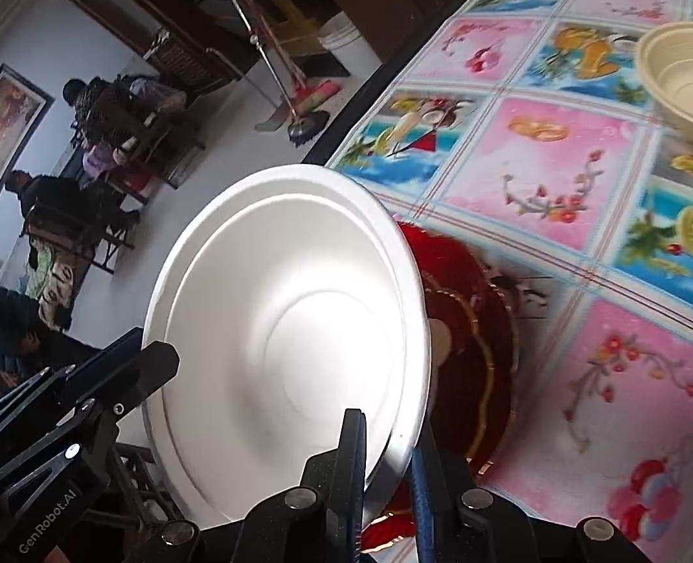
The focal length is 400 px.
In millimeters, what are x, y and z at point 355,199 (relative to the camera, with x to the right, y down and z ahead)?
(3, -27, 127)

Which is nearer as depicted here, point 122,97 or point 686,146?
point 686,146

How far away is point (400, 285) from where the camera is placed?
4.22 inches

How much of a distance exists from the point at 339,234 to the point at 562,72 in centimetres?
30.1

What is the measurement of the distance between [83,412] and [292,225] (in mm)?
117

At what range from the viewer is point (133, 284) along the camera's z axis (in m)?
2.71

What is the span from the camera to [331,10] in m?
1.82

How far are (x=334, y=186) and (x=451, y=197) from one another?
0.19 m

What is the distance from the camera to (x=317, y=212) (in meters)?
0.16

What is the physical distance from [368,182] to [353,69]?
184.1cm

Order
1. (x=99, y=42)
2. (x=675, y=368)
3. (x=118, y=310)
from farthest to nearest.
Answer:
(x=99, y=42) > (x=118, y=310) > (x=675, y=368)

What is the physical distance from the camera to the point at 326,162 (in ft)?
1.41

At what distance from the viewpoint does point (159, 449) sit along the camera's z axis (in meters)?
0.15

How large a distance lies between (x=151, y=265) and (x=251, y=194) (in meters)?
2.79

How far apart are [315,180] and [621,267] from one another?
7.50 inches

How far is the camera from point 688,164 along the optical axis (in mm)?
193

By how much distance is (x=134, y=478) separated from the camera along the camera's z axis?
1068 mm

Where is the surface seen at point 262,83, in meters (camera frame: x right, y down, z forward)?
(-0.700, -1.607, 2.901)

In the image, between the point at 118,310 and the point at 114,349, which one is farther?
the point at 118,310

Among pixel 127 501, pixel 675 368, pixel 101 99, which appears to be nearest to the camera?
pixel 675 368

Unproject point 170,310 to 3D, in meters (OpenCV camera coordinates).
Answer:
(-0.087, 0.013, 0.183)

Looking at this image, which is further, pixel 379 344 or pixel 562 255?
pixel 562 255

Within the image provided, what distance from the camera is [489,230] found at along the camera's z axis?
0.887 ft
